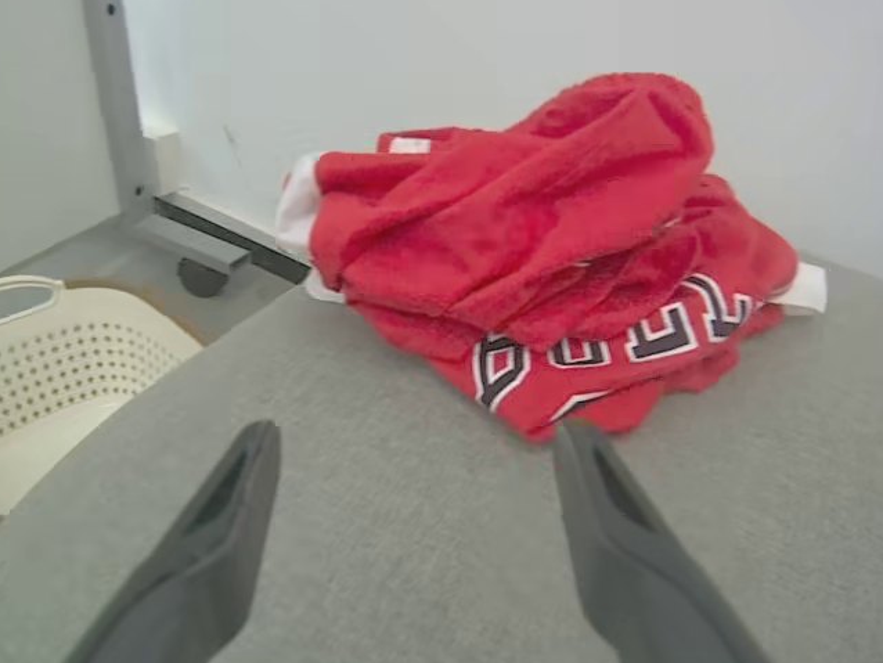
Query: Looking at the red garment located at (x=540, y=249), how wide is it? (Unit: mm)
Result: The red garment located at (x=540, y=249) is approximately 154 millimeters in width.
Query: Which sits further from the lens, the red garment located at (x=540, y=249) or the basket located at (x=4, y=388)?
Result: Checking the basket located at (x=4, y=388) against the red garment located at (x=540, y=249), the farther from the camera turns out to be the basket.
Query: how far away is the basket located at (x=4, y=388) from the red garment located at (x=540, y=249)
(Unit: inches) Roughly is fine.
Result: The straight-line distance between the red garment located at (x=540, y=249) and the basket located at (x=4, y=388) is 24 inches.
